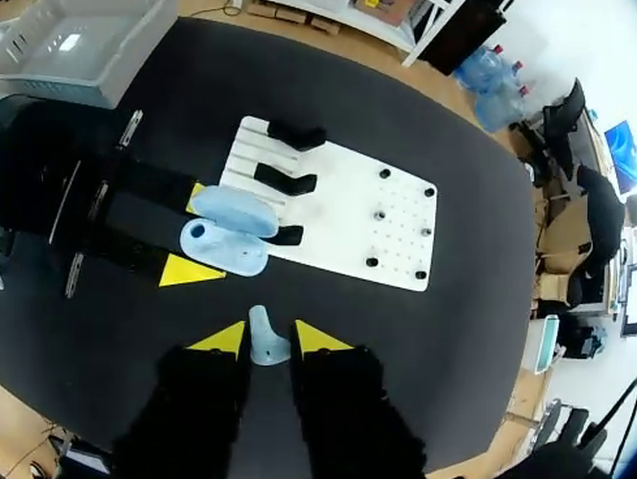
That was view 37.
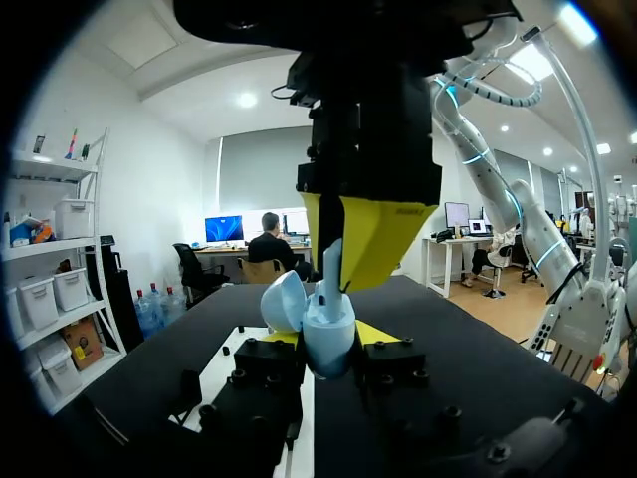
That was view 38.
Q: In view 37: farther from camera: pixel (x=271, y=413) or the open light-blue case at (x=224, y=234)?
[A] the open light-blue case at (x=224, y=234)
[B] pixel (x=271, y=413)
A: B
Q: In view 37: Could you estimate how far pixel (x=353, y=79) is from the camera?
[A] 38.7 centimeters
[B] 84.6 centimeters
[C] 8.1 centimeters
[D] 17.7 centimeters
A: A
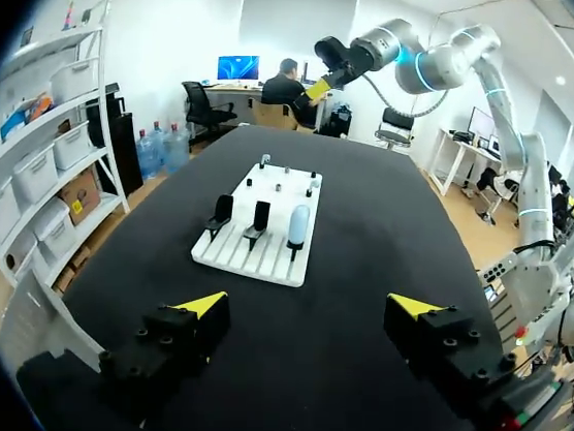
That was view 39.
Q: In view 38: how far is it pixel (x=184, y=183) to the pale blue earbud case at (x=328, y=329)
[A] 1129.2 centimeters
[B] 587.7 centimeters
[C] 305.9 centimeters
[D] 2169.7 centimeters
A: C
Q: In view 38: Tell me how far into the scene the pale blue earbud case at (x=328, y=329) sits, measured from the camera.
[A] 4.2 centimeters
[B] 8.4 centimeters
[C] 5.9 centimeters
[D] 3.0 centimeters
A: B
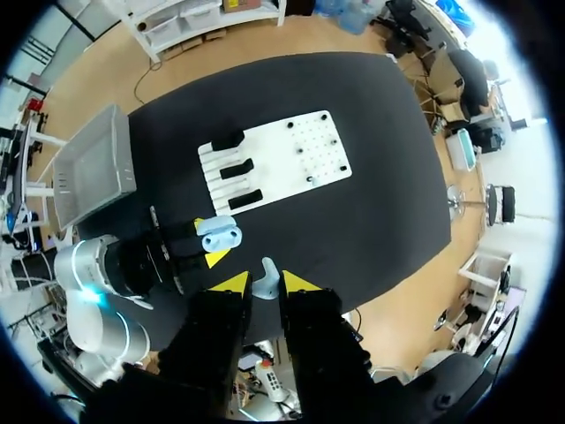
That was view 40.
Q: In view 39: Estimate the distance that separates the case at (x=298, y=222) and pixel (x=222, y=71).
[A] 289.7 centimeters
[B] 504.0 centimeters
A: A
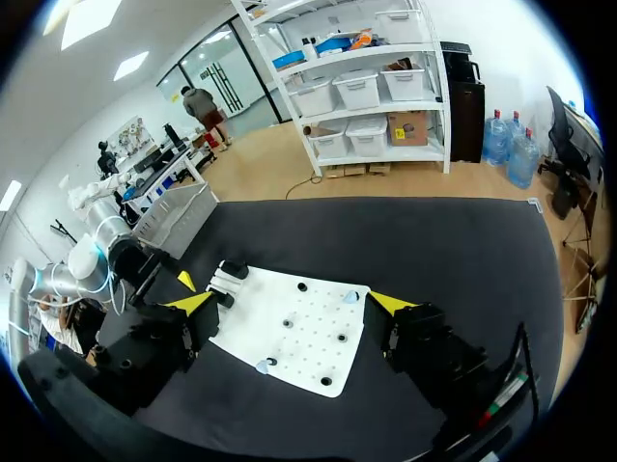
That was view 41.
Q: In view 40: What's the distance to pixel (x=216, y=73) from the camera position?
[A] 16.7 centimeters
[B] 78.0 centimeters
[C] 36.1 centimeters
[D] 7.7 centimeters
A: C
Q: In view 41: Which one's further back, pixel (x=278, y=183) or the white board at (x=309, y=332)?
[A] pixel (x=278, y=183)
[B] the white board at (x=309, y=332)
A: A
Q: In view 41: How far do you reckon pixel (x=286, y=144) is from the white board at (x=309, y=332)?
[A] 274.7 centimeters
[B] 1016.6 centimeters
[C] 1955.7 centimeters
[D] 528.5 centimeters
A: A
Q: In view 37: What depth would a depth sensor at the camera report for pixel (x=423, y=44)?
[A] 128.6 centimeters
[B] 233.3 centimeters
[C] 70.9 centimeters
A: A
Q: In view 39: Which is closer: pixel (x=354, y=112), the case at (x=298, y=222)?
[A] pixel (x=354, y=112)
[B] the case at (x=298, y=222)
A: B
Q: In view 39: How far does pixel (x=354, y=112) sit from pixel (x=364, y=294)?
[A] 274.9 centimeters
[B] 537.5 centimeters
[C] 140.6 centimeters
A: A
